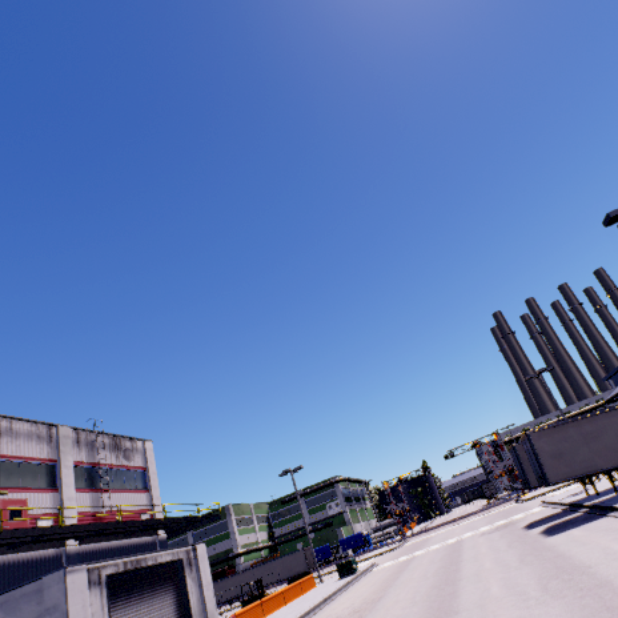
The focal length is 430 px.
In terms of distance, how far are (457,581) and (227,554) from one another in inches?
2610

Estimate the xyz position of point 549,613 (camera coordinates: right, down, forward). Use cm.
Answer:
(507, 643, 791)

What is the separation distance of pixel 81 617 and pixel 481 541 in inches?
820

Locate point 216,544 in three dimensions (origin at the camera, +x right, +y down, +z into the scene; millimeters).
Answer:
(-15777, 41481, 72759)

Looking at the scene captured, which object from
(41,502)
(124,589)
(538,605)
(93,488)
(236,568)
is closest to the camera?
(538,605)

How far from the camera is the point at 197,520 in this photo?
104ft

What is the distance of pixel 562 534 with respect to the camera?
1592 centimetres

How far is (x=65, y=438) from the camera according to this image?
28638mm

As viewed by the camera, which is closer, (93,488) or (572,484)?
(93,488)

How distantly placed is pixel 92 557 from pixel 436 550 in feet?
74.0

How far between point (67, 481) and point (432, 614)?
79.5 feet

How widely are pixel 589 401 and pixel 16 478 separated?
272 ft

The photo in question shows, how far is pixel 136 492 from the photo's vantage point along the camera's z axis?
32.1 m

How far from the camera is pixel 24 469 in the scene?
2548 cm

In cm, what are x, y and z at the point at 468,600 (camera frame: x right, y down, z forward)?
(477, 874, 1151)

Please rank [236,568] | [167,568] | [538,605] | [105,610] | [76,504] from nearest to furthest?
[538,605]
[105,610]
[167,568]
[76,504]
[236,568]

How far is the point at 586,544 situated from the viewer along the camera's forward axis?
1267cm

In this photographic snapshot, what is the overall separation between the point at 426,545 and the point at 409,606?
25786 mm

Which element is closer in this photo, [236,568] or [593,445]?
[593,445]

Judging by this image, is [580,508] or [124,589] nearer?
[124,589]

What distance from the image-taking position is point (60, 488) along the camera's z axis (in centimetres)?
2659

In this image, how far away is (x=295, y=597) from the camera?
95.8ft

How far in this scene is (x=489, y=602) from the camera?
1038 cm
